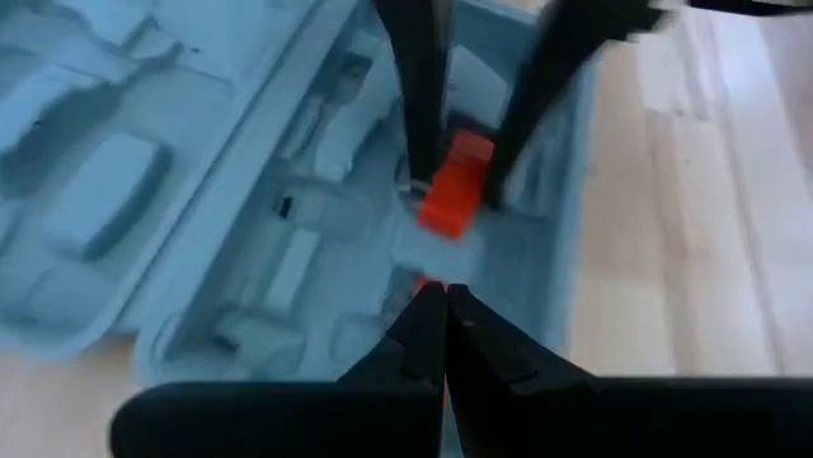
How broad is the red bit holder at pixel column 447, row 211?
0.8 inches.
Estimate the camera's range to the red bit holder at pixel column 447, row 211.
5.9 inches.
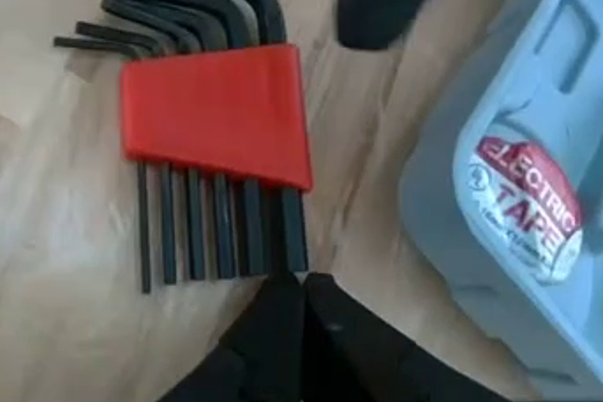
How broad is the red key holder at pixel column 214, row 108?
0.8 inches.
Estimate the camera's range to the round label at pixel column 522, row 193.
4.6 inches.
